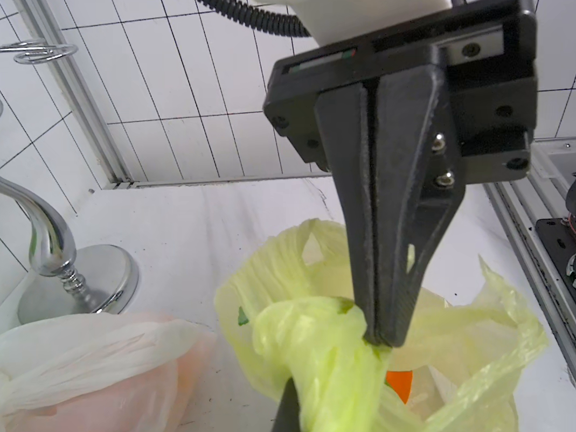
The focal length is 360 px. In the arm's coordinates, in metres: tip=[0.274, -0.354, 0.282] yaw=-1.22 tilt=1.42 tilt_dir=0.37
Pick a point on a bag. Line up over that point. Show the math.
Bag: pixel (42, 424)
Where the gripper would land: (304, 393)
Error right in the picture: about -0.235 m
Error up in the picture: about 0.083 m, ignoring height (the point only appears below the landing spot because of the viewpoint)
Picture right, in the arm's axes = (cos(yaw), sin(yaw)) = (cos(-1.22), sin(-1.22)) = (0.344, -0.939)
Picture up, in the arm's axes = (-sin(yaw), cos(yaw)) = (0.939, 0.344)
Move = error right * picture right + error up * picture up = -0.235 * (0.344, -0.939) + 0.083 * (0.939, 0.344) = (-0.003, 0.249) m
New position = tip + move = (0.274, -0.354) + (-0.003, 0.249) = (0.271, -0.105) m
Length of the move = sqrt((-0.003)^2 + 0.249^2) = 0.249 m
Already lined up (within 0.02 m)? 0.249 >= 0.02, so no
